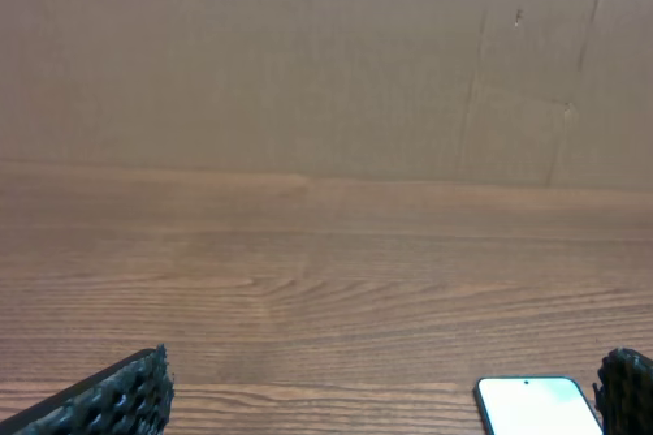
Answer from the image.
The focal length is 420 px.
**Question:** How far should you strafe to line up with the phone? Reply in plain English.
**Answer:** Estimate: 11.1 cm to the right.

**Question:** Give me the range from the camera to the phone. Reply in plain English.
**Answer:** Somewhere near 27.5 cm.

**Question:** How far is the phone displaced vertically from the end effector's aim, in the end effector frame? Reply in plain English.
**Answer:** 16.5 cm down.

